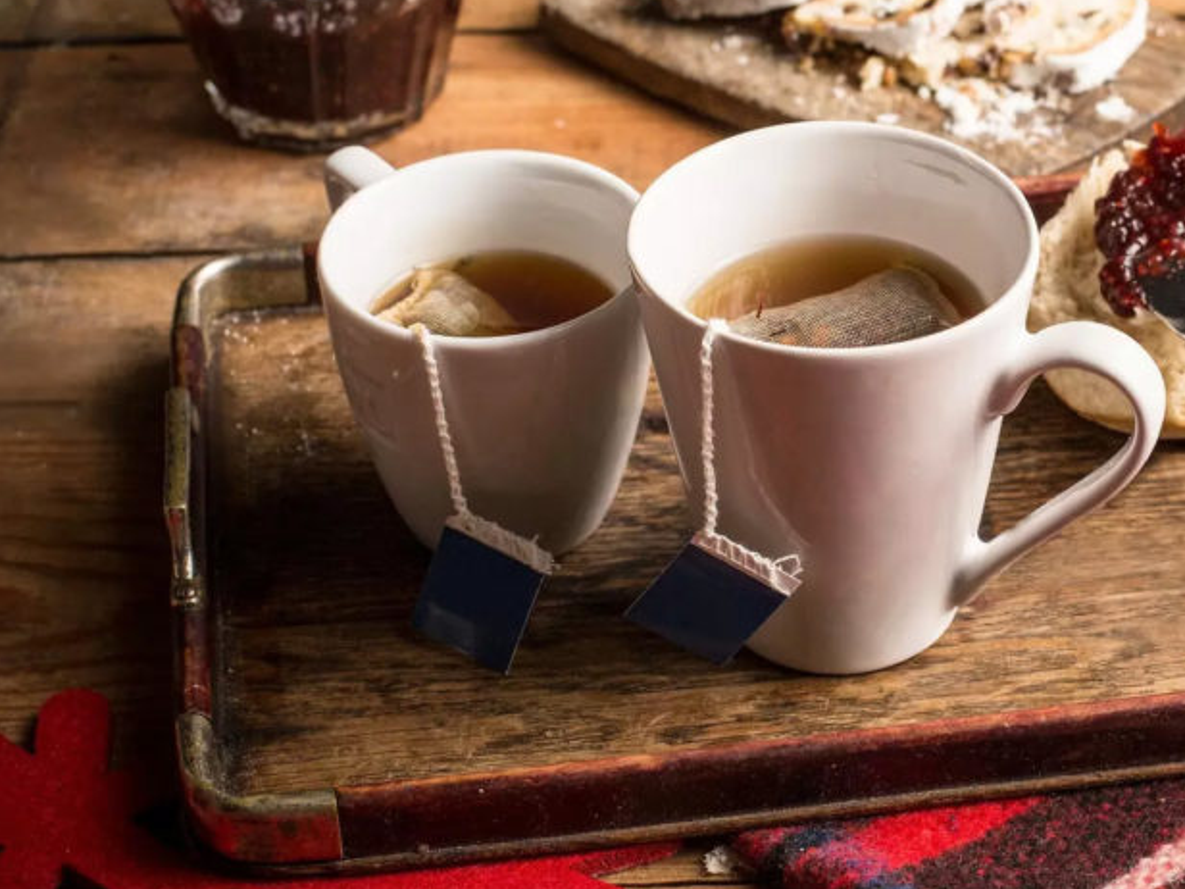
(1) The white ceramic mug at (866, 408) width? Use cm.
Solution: Approx. 10.4 cm.
